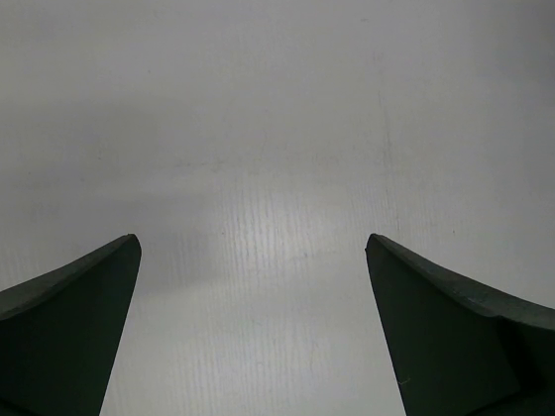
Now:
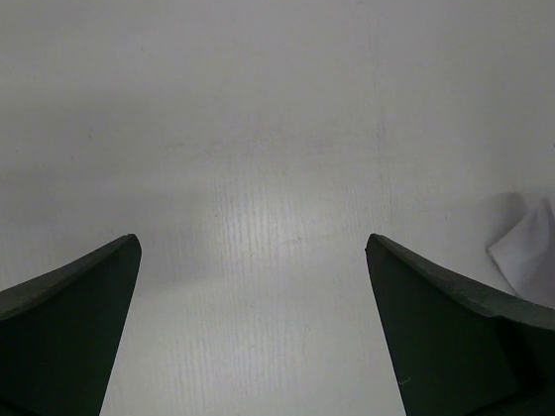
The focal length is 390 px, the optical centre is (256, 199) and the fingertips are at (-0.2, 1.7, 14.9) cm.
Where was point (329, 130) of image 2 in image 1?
[335, 147]
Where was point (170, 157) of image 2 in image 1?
[177, 176]
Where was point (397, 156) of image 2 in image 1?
[404, 171]
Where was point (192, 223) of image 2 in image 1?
[199, 240]
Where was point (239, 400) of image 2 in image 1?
out of view
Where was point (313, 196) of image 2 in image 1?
[319, 213]
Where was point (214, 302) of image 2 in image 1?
[221, 319]
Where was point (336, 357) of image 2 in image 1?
[344, 373]
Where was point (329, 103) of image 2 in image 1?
[335, 120]
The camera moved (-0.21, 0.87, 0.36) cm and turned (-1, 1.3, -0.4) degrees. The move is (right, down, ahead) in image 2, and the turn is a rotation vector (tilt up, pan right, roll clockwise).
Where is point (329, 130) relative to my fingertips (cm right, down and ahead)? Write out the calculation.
Match in image 1: (335, 147)
Lens distortion: small
Corrected for the turn = (335, 147) rotated by (1, -1.3, 0.4) degrees = (326, 141)
Shift in y = 141 − 130 = 11 px
Pixels from centre = 141 − 199 = -58 px
Depth = (focal length × move down − pixels from centre × move ahead) ÷ shift = (390 × 0.87 − (-58) × 0.36) ÷ 11 = (339.3 − (-20.88)) ÷ 11 = 360.18 ÷ 11 = 32.7 cm
Right of the camera = (x − centre x) × depth ÷ focal length = (329 − 256) × 32.7 ÷ 390 = 6.1 cm
Down from the camera = (y − centre y) × depth ÷ focal length = (130 − 199) × 32.7 ÷ 390 = -5.8 cm
From the fingertips = (right, down, depth) − fingertips = (6.1, -5.8, 32.7) − (-0.2, 1.7, 14.9) = (6.3, -7.5, 17.8) cm
Between the fingers? no
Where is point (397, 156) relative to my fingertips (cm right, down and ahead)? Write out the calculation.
Match in image 1: (404, 171)
Lens distortion: small
Corrected for the turn = (404, 171) rotated by (1, -1.3, 0.4) degrees = (394, 165)
Shift in y = 165 − 156 = 9 px, too small to triangulate
Depth by eye ≈ 35.3 cm
Right of the camera = (x − centre x) × depth ÷ focal length = (397 − 256) × 35.3 ÷ 390 = 12.8 cm
Down from the camera = (y − centre y) × depth ÷ focal length = (156 − 199) × 35.3 ÷ 390 = -3.9 cm
From the fingertips = (right, down, depth) − fingertips = (12.8, -3.9, 35.3) − (-0.2, 1.7, 14.9) = (13.0, -5.6, 20.4) cm
Between the fingers? no
